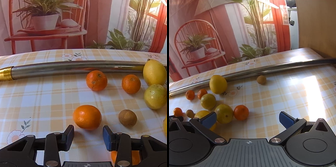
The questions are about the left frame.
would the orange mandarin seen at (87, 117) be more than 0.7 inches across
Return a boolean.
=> true
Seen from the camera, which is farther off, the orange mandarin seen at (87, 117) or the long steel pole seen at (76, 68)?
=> the long steel pole
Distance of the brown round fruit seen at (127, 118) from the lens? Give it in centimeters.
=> 16.5 centimeters
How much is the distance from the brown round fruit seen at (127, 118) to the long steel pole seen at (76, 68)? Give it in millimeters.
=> 138 millimeters
